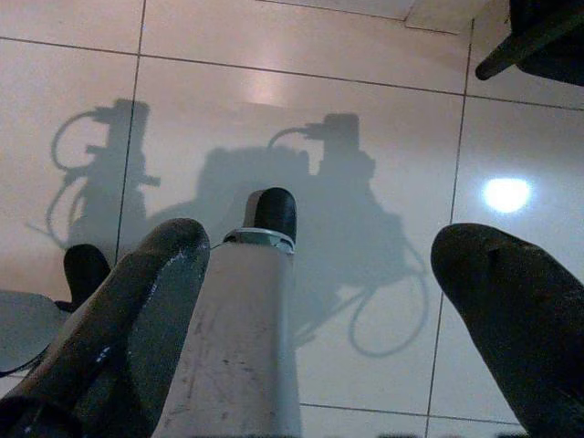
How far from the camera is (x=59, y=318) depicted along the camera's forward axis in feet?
1.71

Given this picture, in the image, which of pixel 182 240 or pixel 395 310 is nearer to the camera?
pixel 182 240

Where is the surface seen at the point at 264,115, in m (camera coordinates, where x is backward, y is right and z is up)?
(-0.618, -0.049, 0.167)

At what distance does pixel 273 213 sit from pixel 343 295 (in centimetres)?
18.9

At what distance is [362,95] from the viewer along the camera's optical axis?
0.62 metres

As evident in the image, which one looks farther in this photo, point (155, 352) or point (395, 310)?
point (395, 310)

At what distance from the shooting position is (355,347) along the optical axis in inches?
25.40

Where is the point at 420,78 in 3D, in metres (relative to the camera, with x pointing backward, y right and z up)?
(-0.622, 0.214, 0.232)

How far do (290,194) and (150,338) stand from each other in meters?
0.56

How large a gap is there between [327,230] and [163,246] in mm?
559

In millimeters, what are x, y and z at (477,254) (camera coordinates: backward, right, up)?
(-85, 42, -9)

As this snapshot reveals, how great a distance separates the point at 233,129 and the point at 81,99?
25.5 centimetres

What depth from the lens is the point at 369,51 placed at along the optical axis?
0.62 m

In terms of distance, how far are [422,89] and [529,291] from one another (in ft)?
2.05

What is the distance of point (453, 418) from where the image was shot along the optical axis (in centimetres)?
65.2

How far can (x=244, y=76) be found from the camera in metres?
0.61

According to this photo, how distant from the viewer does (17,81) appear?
606 mm

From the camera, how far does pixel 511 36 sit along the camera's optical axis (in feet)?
1.80

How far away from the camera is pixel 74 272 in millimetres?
601

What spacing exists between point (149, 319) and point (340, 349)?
625 millimetres
